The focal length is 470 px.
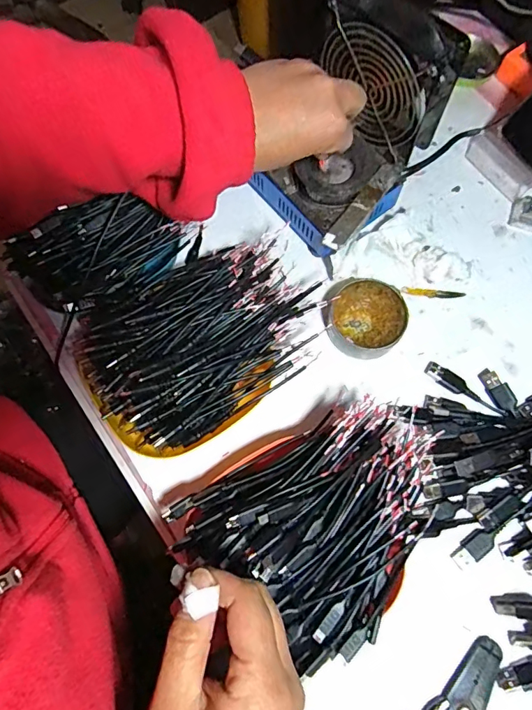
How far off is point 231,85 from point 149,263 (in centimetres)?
16.5

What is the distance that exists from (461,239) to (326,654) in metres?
0.362

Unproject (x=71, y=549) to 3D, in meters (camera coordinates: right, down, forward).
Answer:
(-0.140, 0.140, 0.339)

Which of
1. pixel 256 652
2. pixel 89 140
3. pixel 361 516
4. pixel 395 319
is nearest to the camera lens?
pixel 256 652

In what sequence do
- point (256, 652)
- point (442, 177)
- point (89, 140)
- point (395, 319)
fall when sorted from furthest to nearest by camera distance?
point (442, 177) > point (395, 319) > point (89, 140) > point (256, 652)

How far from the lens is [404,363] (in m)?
0.405

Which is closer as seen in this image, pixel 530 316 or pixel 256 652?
pixel 256 652

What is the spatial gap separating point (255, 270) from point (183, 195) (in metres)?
0.088

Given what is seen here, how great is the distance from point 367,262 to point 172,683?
0.335 meters

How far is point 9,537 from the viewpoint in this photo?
287 millimetres

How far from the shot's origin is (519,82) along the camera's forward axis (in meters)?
0.484

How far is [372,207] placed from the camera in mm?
403

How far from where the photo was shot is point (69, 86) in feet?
0.856

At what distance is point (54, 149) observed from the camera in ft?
0.885

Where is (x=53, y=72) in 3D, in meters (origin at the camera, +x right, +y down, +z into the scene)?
(-0.116, -0.154, 0.256)

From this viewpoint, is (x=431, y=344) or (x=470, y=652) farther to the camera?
(x=431, y=344)

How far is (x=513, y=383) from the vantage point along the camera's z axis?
396mm

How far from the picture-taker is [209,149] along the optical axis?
28.8cm

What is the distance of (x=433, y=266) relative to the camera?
16.16 inches

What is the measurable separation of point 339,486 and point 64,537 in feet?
0.668

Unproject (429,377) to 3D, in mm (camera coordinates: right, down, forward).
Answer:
(139, 19, 398)

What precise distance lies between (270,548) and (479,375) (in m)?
0.230
